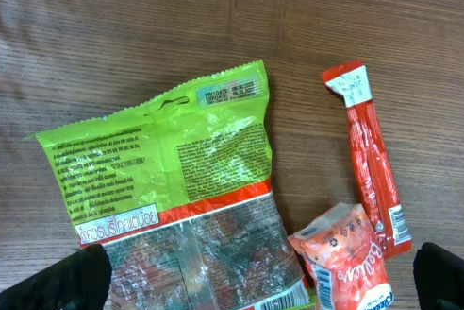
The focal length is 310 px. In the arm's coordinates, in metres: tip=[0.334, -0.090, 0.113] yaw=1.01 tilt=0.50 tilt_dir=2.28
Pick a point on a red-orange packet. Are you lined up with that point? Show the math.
Red-orange packet: pixel (345, 77)
Going straight down, the gripper lands at: (237, 208)
Error right in the picture ≈ 0.077 m
Error up in the picture ≈ 0.090 m
Picture right, in the arm's axes = (cos(yaw), sin(yaw)) = (cos(1.01), sin(1.01)) = (0.532, 0.847)
Picture up, in the arm's axes = (-sin(yaw), cos(yaw)) = (-0.847, 0.532)
Move = error right × picture right + error up × picture up = 0.077 × (0.532, 0.847) + 0.090 × (-0.847, 0.532) = (-0.035, 0.113) m
Goal = tip + move = (0.334, -0.090) + (-0.035, 0.113) = (0.299, 0.023) m
Distance to move = √((-0.035)² + 0.113²) = 0.118 m
Lined up (within 0.02 m)? 0.118 ≥ 0.02, so no
